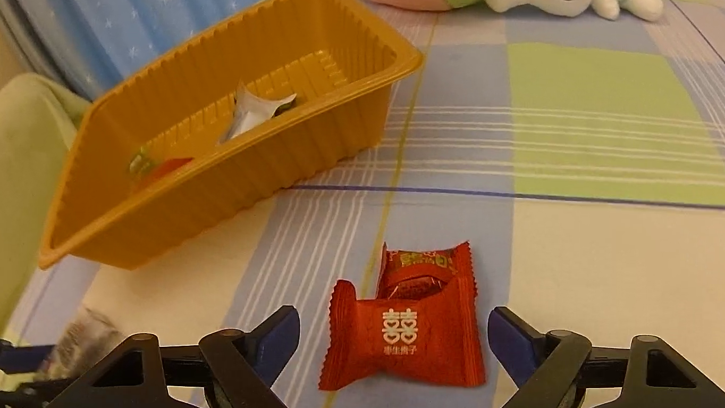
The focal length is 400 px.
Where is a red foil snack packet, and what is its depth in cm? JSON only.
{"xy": [428, 338], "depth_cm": 15.7}
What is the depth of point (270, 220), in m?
0.243
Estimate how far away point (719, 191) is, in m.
0.183
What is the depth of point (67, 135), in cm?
85.8
